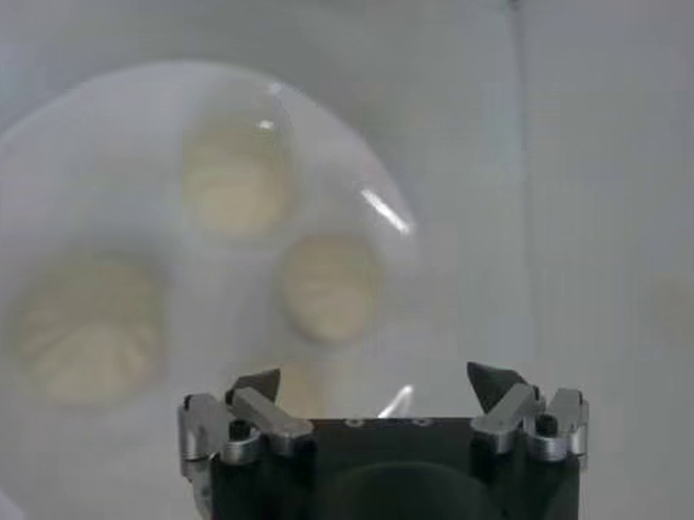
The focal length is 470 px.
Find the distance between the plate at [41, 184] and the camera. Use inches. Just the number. 10.4
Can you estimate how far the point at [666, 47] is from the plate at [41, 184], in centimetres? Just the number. 49.5
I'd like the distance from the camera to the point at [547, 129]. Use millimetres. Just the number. 493
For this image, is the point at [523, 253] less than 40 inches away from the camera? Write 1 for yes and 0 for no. 1
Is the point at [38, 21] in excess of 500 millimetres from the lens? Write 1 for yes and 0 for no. 0
